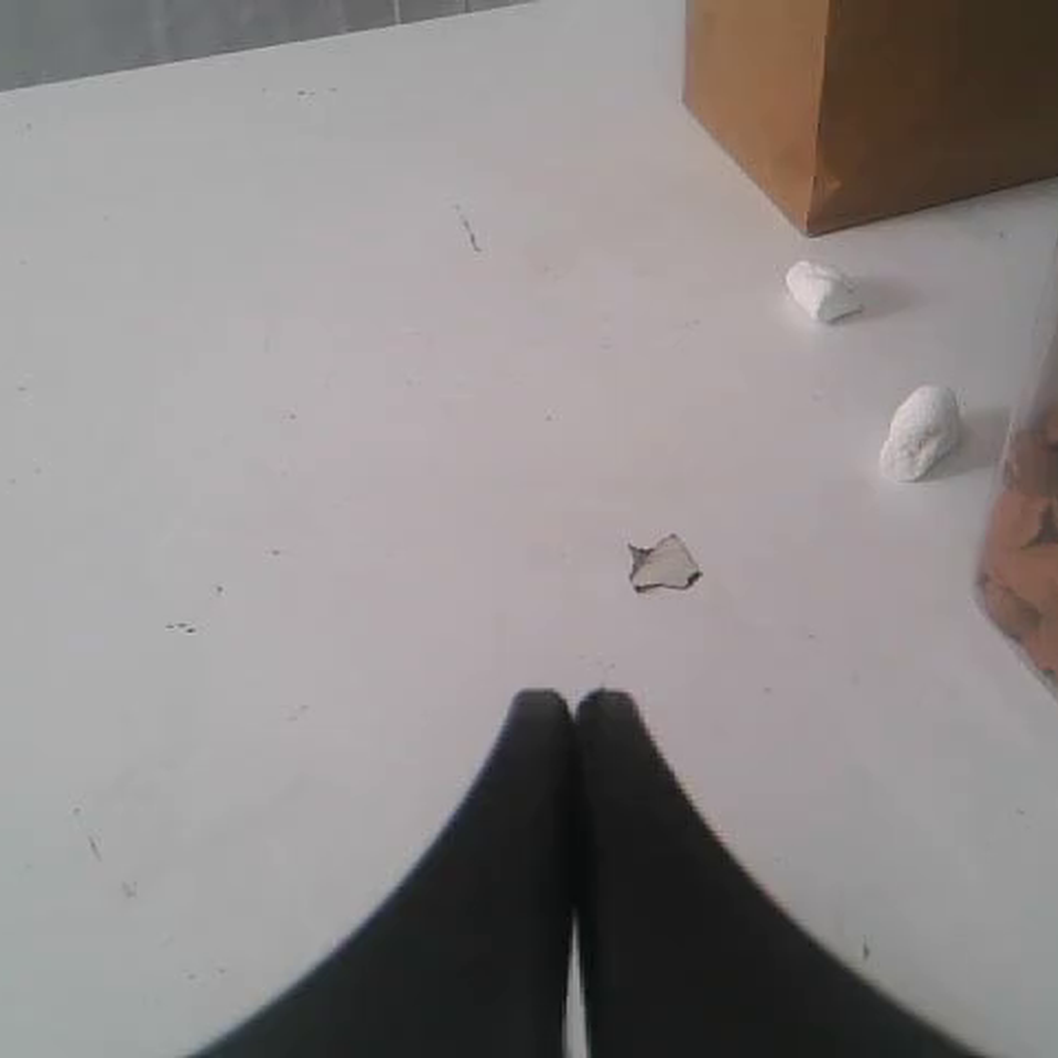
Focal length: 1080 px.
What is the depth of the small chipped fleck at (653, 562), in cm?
32.1
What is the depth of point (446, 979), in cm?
6.7
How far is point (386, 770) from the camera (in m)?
0.273
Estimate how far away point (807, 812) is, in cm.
25.6
